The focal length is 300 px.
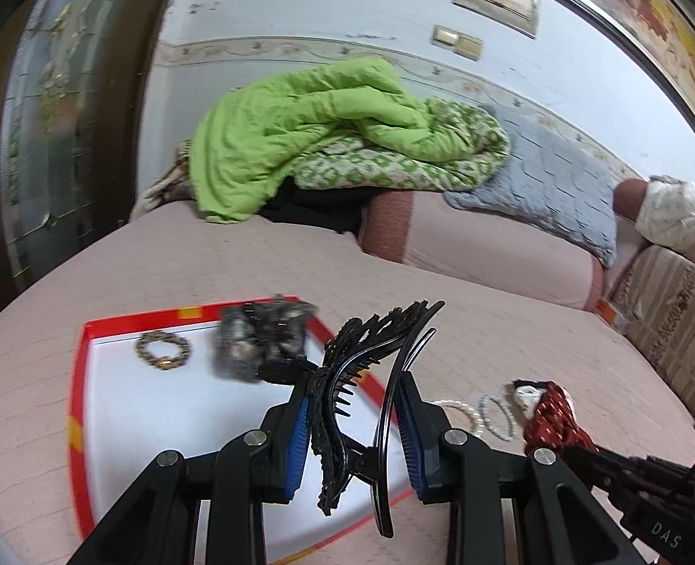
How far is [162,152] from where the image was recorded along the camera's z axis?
35.75 inches

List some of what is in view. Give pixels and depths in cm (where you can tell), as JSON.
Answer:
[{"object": "green quilt", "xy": [300, 129], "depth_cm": 65.4}, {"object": "pearl bracelet", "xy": [456, 409]}, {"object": "bed", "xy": [242, 265], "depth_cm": 48.4}, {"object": "gold bracelet", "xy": [163, 351]}, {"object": "red-edged tray", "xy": [79, 416]}, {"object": "black lace hair clip", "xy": [354, 367]}]

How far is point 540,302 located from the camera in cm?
67.7

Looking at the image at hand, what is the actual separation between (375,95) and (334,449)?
778mm

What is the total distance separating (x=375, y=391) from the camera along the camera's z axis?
265mm

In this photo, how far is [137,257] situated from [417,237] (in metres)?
0.59

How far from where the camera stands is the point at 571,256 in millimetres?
708

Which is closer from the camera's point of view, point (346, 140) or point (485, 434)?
point (485, 434)

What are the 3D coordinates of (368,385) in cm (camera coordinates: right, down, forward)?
(2.0, 9.8, 27.1)

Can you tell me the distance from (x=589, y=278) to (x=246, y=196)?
0.99 meters

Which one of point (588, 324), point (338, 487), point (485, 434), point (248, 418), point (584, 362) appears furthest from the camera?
point (588, 324)

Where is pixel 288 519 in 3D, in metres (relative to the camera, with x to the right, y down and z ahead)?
(-0.041, 0.156, 0.149)

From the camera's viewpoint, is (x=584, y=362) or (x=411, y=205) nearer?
(x=584, y=362)

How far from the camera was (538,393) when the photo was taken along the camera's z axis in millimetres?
301

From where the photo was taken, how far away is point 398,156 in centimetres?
67.3

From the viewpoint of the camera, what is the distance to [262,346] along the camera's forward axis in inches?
10.14

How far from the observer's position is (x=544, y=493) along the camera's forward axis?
4.4cm

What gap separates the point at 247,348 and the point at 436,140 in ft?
2.11
